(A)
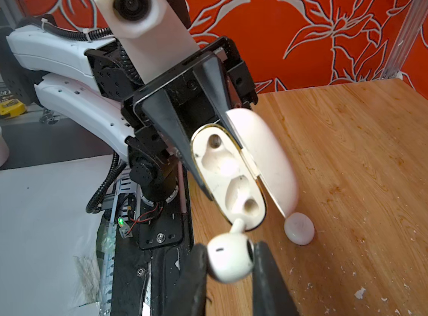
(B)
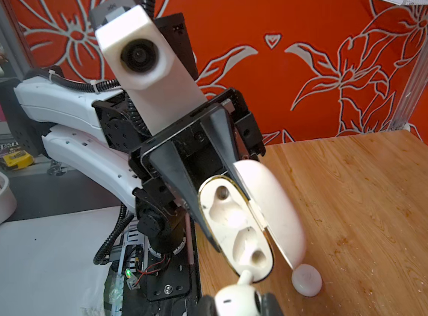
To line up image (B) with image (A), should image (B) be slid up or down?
Up
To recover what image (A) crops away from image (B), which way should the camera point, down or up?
Up
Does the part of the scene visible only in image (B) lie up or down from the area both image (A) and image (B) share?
Up
